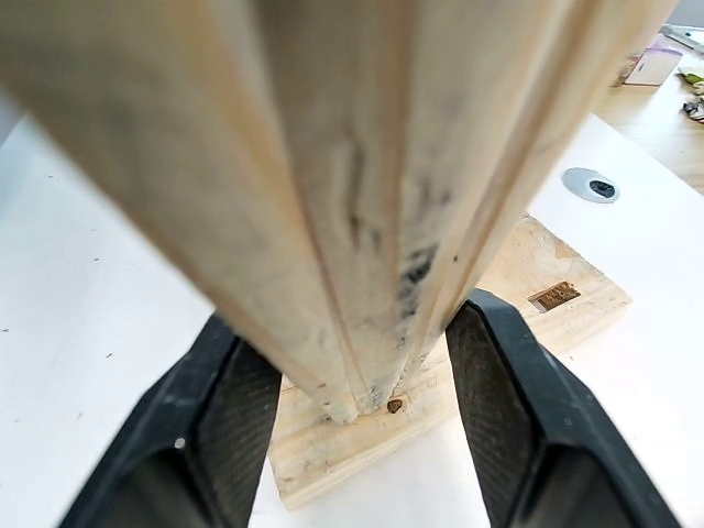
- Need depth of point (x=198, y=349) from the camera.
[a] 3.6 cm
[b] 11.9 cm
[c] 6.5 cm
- c
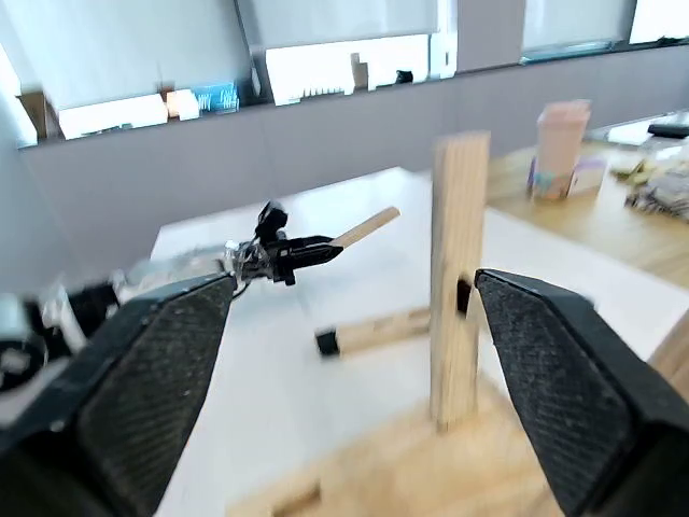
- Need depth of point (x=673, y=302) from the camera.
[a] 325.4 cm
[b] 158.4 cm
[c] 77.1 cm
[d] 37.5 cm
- d
